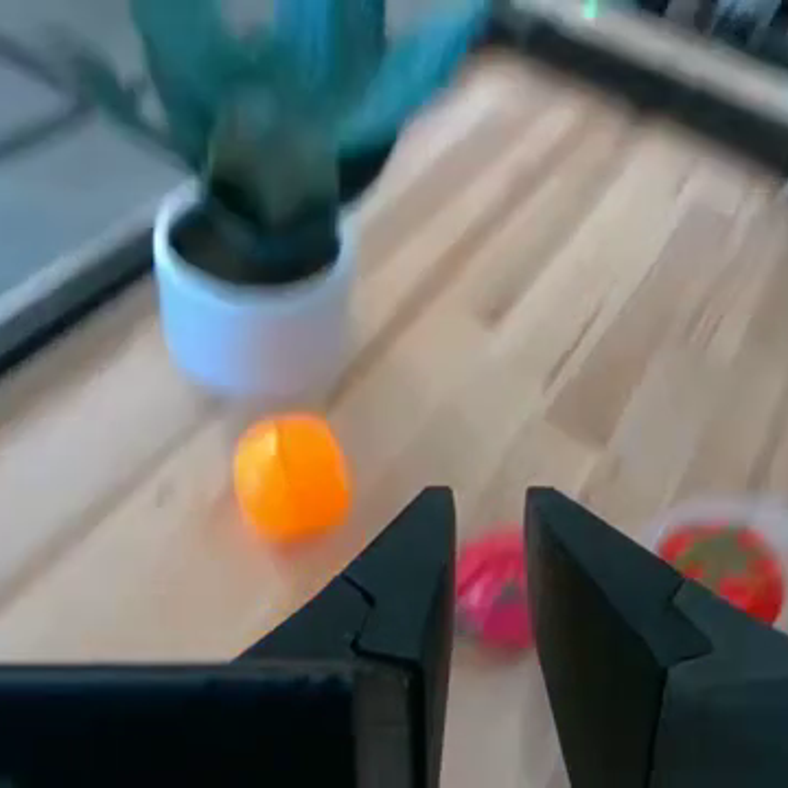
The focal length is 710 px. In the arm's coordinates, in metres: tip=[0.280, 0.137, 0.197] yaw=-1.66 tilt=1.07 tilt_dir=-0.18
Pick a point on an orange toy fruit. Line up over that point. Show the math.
Orange toy fruit: pixel (287, 462)
Going straight down, the gripper lands: below the image
Offset right in the image ≈ -0.049 m
Offset up in the image ≈ 0.124 m
Image right, in the arm's axes = (cos(yaw), sin(yaw)) = (cos(-1.66), sin(-1.66)) = (-0.089, -0.996)
Image up, in the arm's axes = (-sin(yaw), cos(yaw)) = (0.996, -0.089)
Move = offset right * image right + offset up * image up = -0.049 * (-0.089, -0.996) + 0.124 * (0.996, -0.089) = (0.128, 0.038) m
Goal = tip + move = (0.280, 0.137) + (0.128, 0.038) = (0.408, 0.175) m
Distance to move = sqrt(0.128^2 + 0.038^2) = 0.134 m
Lined up before moving (within 0.02 m)? 0.134 >= 0.02, so no
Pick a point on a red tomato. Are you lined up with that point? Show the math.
Red tomato: pixel (721, 554)
Going straight down, the gripper lands: below the image
Offset right in the image ≈ 0.138 m
Offset up in the image ≈ 0.092 m
Image right, in the arm's axes = (cos(yaw), sin(yaw)) = (cos(-1.66), sin(-1.66)) = (-0.089, -0.996)
Image up, in the arm's axes = (-sin(yaw), cos(yaw)) = (0.996, -0.089)
Move = offset right * image right + offset up * image up = 0.138 * (-0.089, -0.996) + 0.092 * (0.996, -0.089) = (0.079, -0.146) m
Goal = tip + move = (0.280, 0.137) + (0.079, -0.146) = (0.359, -0.009) m
Distance to move = sqrt(0.079^2 + (-0.146)^2) = 0.166 m
Lined up (within 0.02 m)? 0.166 >= 0.02, so no
